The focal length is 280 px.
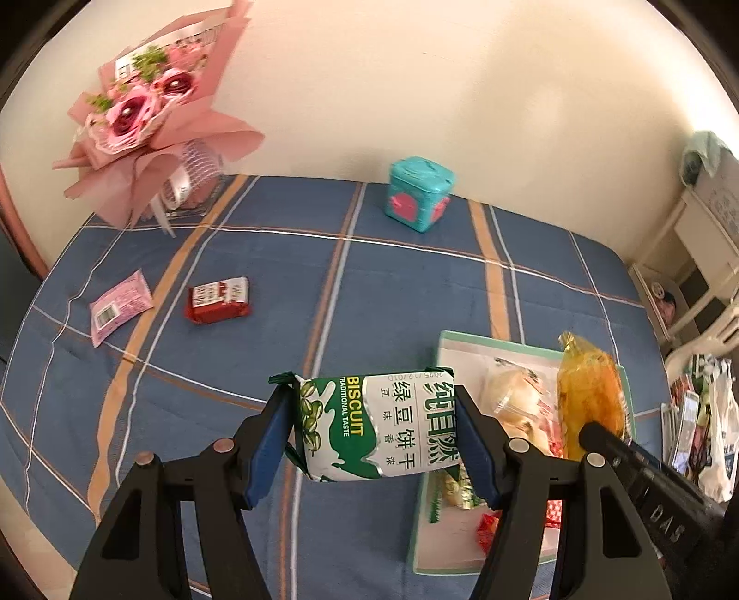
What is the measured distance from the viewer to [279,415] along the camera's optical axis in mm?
88

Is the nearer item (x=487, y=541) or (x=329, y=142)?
(x=487, y=541)

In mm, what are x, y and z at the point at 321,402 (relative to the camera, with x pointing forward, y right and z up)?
(94, -16, -30)

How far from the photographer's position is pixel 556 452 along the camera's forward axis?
21.2 cm

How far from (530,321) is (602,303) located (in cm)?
20.6

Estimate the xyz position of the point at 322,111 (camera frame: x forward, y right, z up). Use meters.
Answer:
(0.363, -0.074, 0.327)

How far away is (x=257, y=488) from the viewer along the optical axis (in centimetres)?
6.3

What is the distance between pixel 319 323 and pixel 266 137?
1.167 ft

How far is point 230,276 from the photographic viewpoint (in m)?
0.321

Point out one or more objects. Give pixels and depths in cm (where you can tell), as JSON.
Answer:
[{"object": "red packet", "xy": [216, 300], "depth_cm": 27.7}, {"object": "teal box", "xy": [418, 194], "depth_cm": 35.0}, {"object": "pink packet", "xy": [120, 306]}, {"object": "green-and-white biscuit packet", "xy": [379, 424], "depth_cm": 9.4}, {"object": "pink paper bouquet", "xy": [153, 124]}, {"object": "tray", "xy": [499, 344], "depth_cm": 27.9}]

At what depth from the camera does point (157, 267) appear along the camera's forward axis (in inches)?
12.55

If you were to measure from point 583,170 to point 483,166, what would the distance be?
0.212 meters

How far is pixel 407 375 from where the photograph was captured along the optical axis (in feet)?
0.334

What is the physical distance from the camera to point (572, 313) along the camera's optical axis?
34.6 centimetres

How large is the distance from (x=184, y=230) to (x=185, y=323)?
18.1 cm

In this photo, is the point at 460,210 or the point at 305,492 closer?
the point at 305,492

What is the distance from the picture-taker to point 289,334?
28.9 centimetres
